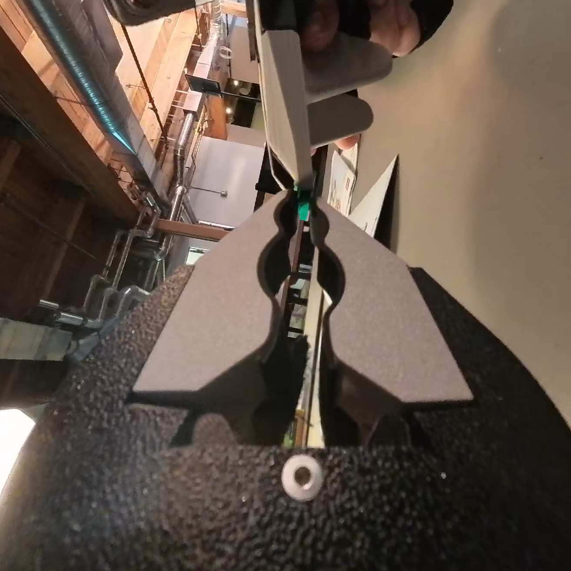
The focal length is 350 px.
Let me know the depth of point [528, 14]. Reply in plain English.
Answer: From where the picture was taken, point [528, 14] is about 12.9 cm away.
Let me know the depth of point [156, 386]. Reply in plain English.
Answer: From where the picture was taken, point [156, 386] is about 7.0 cm away.
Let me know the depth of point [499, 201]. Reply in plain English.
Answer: From where the picture was taken, point [499, 201] is about 13.8 cm away.
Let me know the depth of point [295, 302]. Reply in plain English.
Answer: From where the picture was taken, point [295, 302] is about 274.2 cm away.
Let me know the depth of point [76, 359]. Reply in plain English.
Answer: From where the picture was taken, point [76, 359] is about 442.5 cm away.
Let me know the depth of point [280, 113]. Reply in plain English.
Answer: From where the picture was taken, point [280, 113] is about 13.2 cm away.
